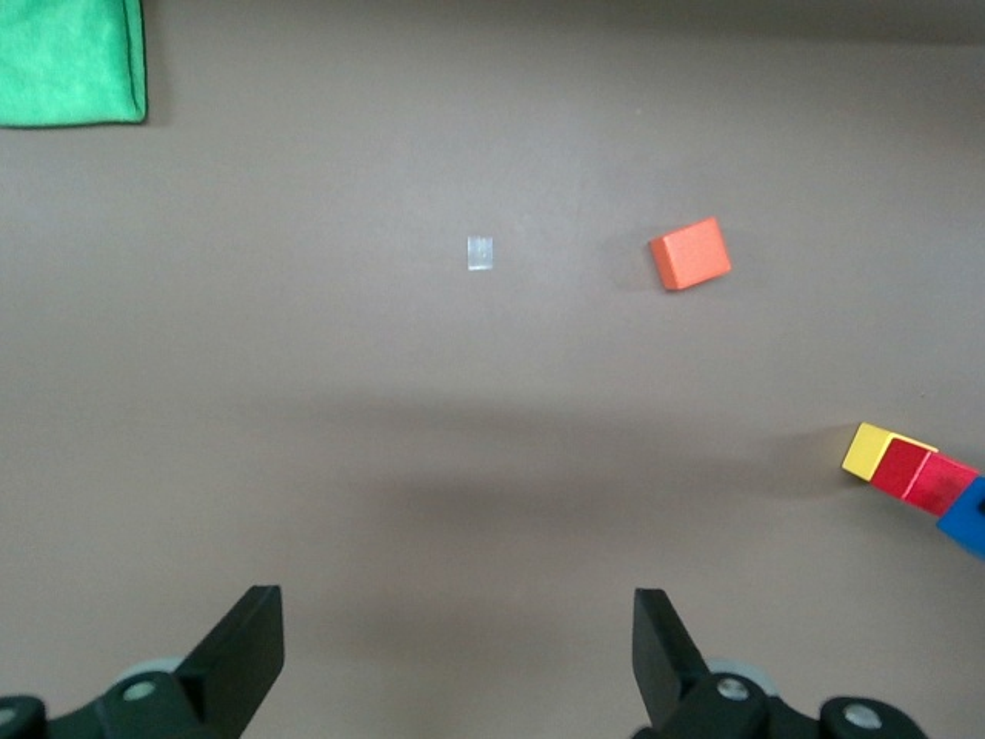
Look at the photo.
From the viewpoint of this photo, the orange cube is 521 mm away.
In the camera picture, the jaws need to travel toward the orange cube by going up.
The gap from the gripper tips to the blue block is around 440 mm.
To center on the orange cube, the arm must translate right.
